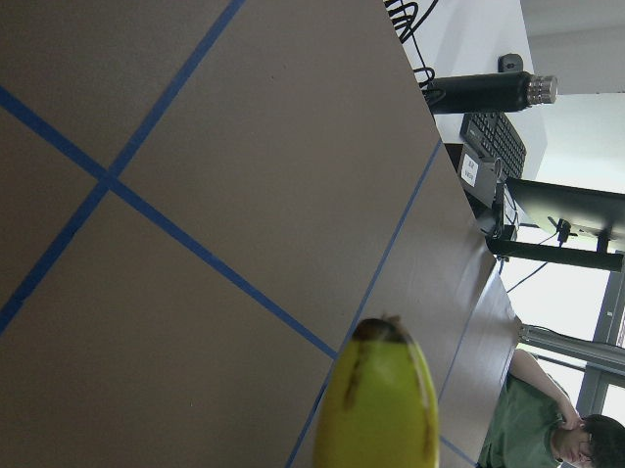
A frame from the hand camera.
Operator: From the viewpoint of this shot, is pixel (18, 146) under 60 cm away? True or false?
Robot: True.
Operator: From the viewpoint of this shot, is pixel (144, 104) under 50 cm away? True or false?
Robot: True.
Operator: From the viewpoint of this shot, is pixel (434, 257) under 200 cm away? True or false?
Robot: True.
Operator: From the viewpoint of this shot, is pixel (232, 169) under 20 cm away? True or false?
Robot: False.
